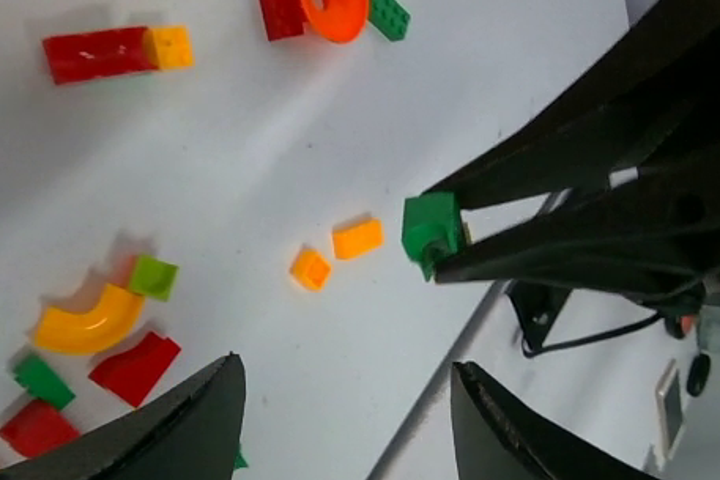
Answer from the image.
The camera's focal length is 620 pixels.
- With the camera looking straight north, which compass direction, east or west, leads from the green brick at column 388, row 16 toward the yellow brick at column 167, row 44? Return JSON.
- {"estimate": "west"}
- Rotate this picture by 180°. Which side is the green brick at column 388, row 16 on relative to the yellow brick at column 167, row 44, left or right? Return JSON.
- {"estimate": "left"}
